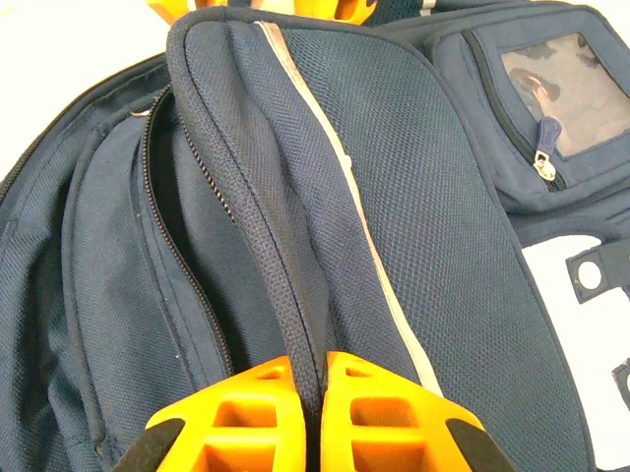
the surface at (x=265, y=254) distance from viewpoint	7.9 centimetres
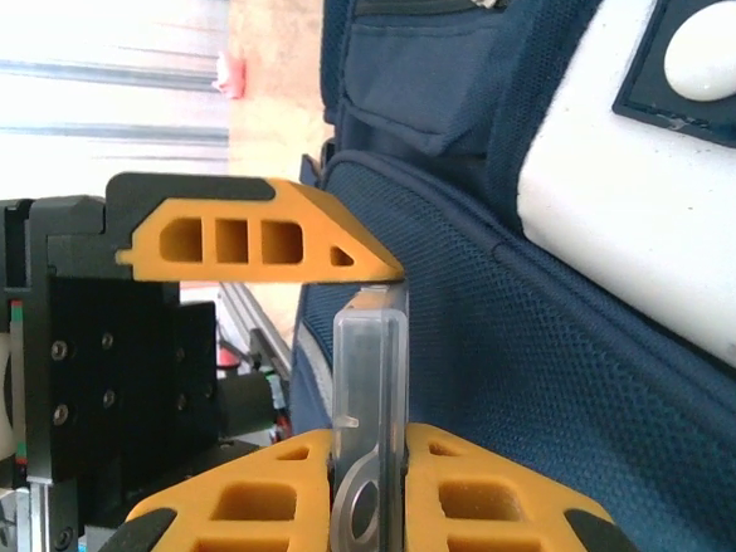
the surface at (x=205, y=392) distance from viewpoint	17.5 centimetres
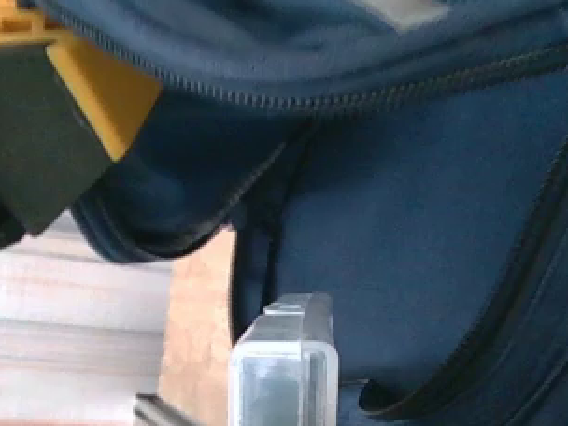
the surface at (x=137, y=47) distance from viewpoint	14.5 centimetres
